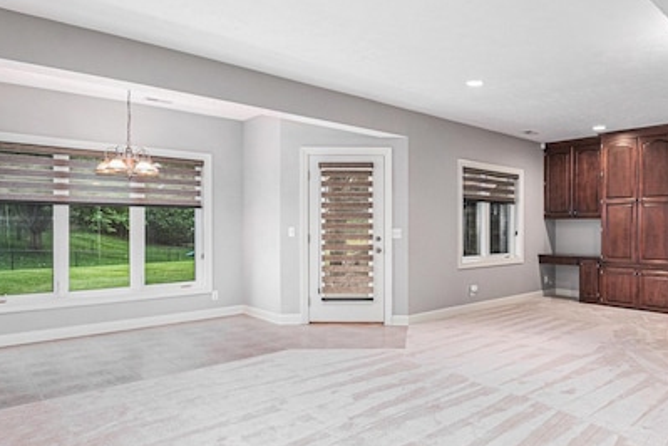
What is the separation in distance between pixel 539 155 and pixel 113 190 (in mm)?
6257

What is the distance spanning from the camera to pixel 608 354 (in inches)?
179

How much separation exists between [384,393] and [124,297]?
12.8 feet

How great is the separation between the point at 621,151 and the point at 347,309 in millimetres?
4544

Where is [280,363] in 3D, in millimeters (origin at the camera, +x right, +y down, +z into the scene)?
(-448, 1244, 4713)

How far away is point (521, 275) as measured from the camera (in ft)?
25.2

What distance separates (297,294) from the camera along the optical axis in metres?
6.40

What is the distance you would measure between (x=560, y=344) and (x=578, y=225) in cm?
364

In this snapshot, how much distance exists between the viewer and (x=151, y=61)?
4.09 m

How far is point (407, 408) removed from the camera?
3.45m

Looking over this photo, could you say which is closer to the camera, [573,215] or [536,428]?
[536,428]

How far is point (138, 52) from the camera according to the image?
4.03m

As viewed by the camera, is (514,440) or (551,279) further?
(551,279)

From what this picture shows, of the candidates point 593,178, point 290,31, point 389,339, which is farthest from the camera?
point 593,178

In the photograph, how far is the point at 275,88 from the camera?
15.7 ft

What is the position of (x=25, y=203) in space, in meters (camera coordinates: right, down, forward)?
(-3.20, -0.22, 5.91)

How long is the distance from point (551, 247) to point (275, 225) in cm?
475

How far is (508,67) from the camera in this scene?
4220 millimetres

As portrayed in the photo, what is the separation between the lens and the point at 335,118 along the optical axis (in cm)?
529

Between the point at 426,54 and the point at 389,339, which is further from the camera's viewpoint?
the point at 389,339

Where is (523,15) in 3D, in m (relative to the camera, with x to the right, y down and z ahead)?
(1.24, -1.35, 3.12)

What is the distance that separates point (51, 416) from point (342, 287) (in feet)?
10.9

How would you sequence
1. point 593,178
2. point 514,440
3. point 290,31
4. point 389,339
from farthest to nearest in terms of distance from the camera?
point 593,178 > point 389,339 > point 290,31 > point 514,440
